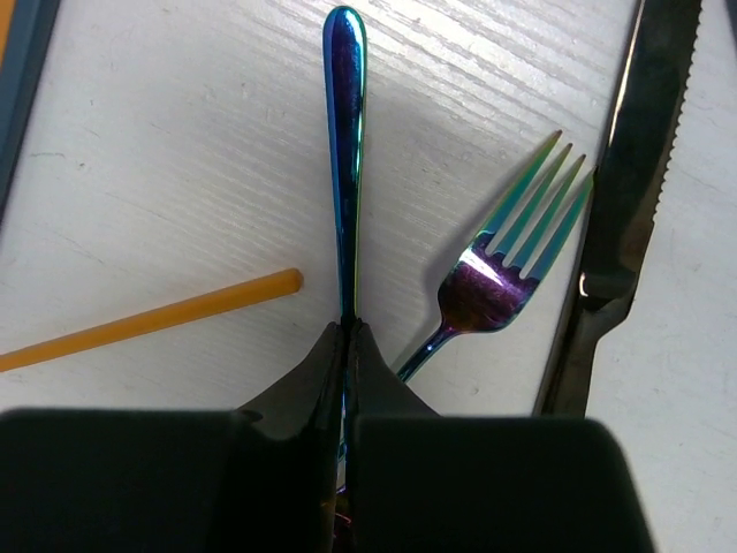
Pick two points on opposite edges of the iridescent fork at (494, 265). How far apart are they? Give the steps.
Actual size ≈ 2.3 cm
Opposite edges: (467, 246), (533, 292)
Size in the image = √((533 − 467)² + (292 − 246)²) = 80 px
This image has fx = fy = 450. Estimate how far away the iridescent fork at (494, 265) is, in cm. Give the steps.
Distance = focal length × actual size / size in the image = 450 × 2.3 / 80 = 12.9 cm
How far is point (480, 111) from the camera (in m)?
0.123
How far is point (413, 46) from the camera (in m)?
0.118
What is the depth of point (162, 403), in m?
0.162
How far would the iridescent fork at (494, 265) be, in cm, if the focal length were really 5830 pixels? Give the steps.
Distance = focal length × actual size / size in the image = 5830 × 2.3 / 80 = 167.6 cm
